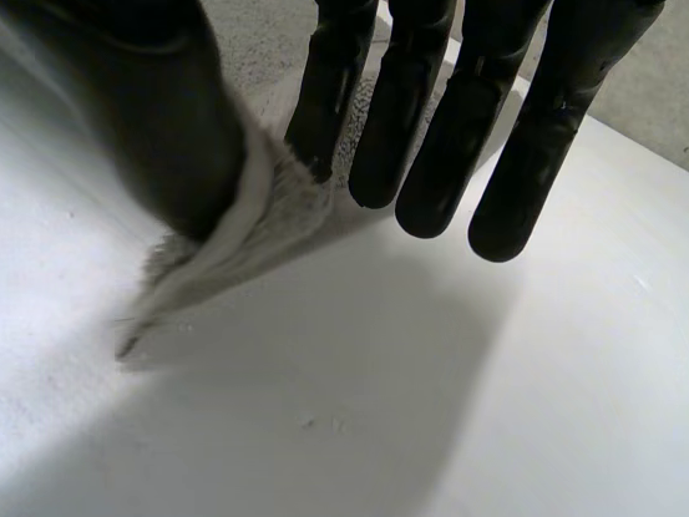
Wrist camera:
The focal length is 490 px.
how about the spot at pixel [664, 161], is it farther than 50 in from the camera No
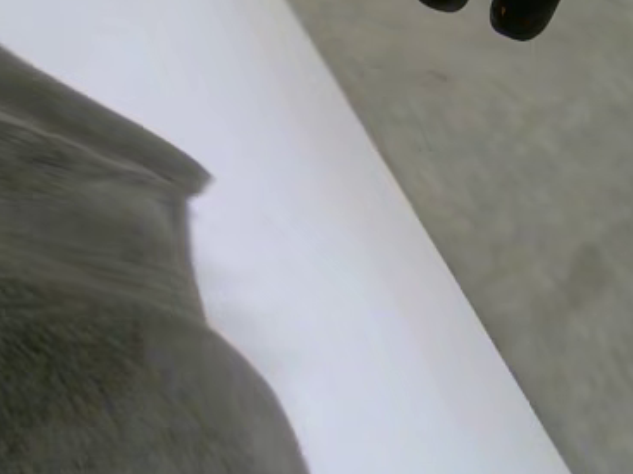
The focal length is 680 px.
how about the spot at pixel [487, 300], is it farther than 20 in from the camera Yes
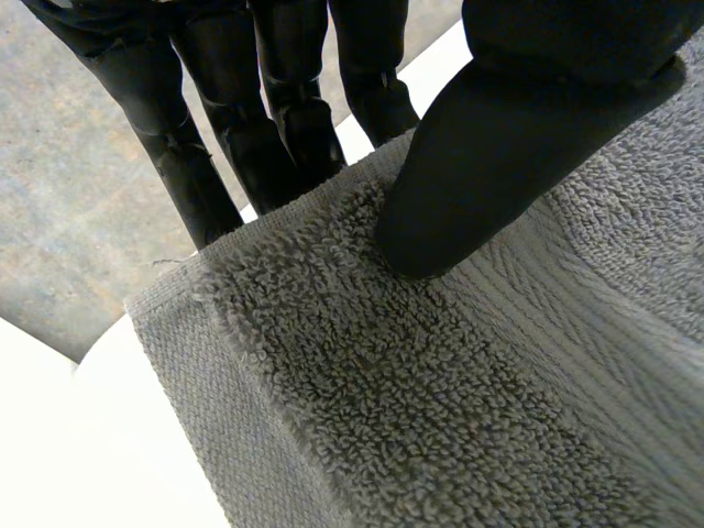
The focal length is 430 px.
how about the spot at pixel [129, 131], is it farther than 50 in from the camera No
